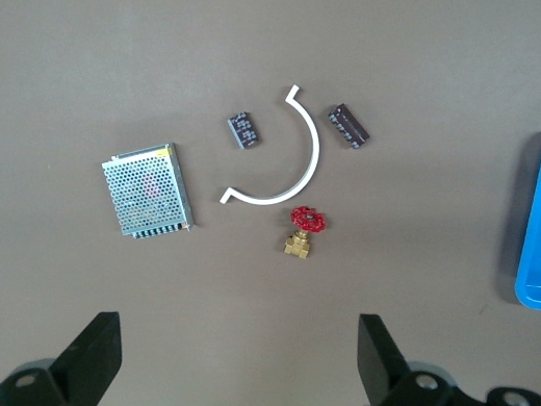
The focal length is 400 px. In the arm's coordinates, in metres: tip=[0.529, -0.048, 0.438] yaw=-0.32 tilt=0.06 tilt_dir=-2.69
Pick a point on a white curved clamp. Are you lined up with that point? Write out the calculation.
White curved clamp: pixel (294, 189)
Going straight down, the gripper lands at: (270, 186)
Gap right in the picture ≈ 0.037 m
Gap up in the picture ≈ -0.003 m
Picture right, in the arm's axes = (cos(yaw), sin(yaw)) = (cos(-0.32), sin(-0.32)) = (0.949, -0.315)
Picture up, in the arm's axes = (-sin(yaw), cos(yaw)) = (0.315, 0.949)
Move = gap right × picture right + gap up × picture up = 0.037 × (0.949, -0.315) + (-0.003) × (0.315, 0.949) = (0.034, -0.015) m
Target = tip + move = (0.529, -0.048) + (0.034, -0.015) = (0.563, -0.063) m
Distance to move = √(0.034² + (-0.015)²) = 0.037 m
Lined up (within 0.02 m)? 0.037 ≥ 0.02, so no
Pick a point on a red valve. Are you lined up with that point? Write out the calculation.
Red valve: pixel (306, 218)
Going straight down, the gripper lands at: (270, 186)
Gap right in the picture ≈ 0.052 m
Gap up in the picture ≈ -0.042 m
Picture right, in the arm's axes = (cos(yaw), sin(yaw)) = (cos(-0.32), sin(-0.32)) = (0.949, -0.315)
Picture up, in the arm's axes = (-sin(yaw), cos(yaw)) = (0.315, 0.949)
Move = gap right × picture right + gap up × picture up = 0.052 × (0.949, -0.315) + (-0.042) × (0.315, 0.949) = (0.036, -0.056) m
Target = tip + move = (0.529, -0.048) + (0.036, -0.056) = (0.565, -0.104) m
Distance to move = √(0.036² + (-0.056)²) = 0.067 m
Lined up (within 0.02 m)? 0.067 ≥ 0.02, so no
